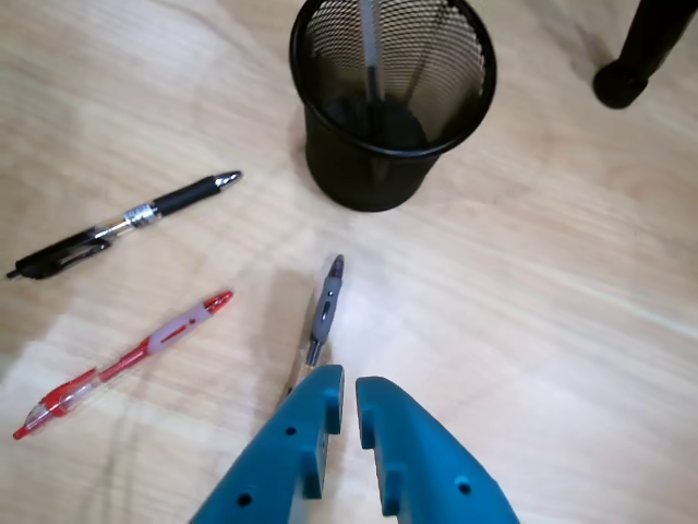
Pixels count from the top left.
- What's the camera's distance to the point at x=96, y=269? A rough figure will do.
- 20 cm
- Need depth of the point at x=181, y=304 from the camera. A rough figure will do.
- 20 cm
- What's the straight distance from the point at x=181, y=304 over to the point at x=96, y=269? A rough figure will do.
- 5 cm
